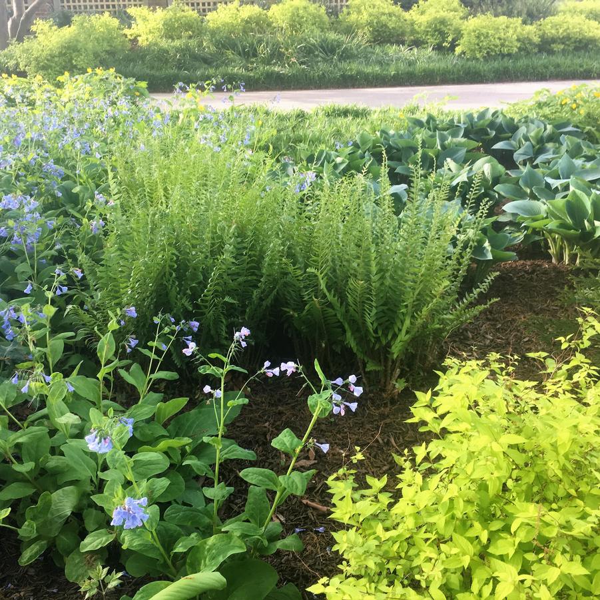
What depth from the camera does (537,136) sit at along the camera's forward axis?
4176mm

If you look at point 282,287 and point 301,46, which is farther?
point 301,46

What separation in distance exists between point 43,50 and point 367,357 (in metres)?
10.2

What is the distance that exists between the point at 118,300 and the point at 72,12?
1651cm

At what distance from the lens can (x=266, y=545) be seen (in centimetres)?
140

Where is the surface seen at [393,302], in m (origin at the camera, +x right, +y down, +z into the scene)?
(0.35, 0.01, 2.15)

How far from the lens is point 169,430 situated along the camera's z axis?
178cm

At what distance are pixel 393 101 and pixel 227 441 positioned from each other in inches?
326

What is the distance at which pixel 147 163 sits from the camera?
9.33ft

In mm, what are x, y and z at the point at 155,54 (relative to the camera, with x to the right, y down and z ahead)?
(-2908, -4931, 11469)

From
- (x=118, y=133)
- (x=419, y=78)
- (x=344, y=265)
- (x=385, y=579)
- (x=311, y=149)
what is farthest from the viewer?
(x=419, y=78)

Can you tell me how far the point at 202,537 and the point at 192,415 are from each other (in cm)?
41

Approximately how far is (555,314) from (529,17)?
53.6 feet

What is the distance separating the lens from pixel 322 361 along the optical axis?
2332 mm

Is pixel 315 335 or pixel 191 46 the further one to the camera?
pixel 191 46

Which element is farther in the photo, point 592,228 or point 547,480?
point 592,228

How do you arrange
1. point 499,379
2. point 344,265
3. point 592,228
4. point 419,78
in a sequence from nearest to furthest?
point 499,379 → point 344,265 → point 592,228 → point 419,78

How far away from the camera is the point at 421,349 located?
7.25ft

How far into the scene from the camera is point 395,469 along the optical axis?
74.5 inches

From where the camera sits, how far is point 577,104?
5.66 m

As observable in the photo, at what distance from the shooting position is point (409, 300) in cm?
206

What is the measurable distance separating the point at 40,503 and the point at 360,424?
1.08m

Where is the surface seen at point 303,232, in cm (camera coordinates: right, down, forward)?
(2, -27, 226)
